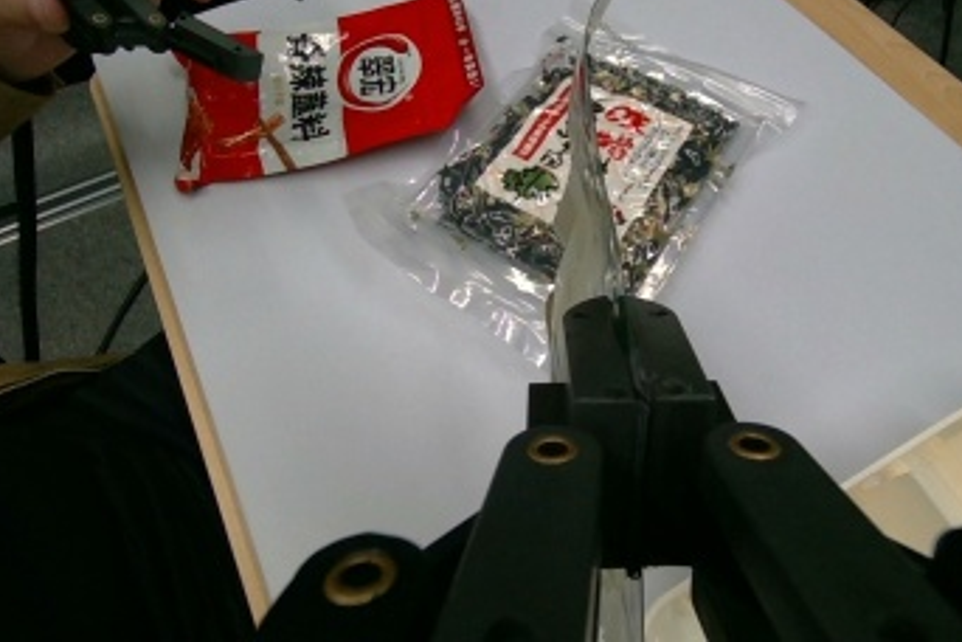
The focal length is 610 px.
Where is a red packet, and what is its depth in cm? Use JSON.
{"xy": [369, 83], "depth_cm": 44.3}
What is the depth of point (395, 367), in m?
0.35
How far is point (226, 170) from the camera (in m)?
0.41
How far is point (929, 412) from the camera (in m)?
0.33
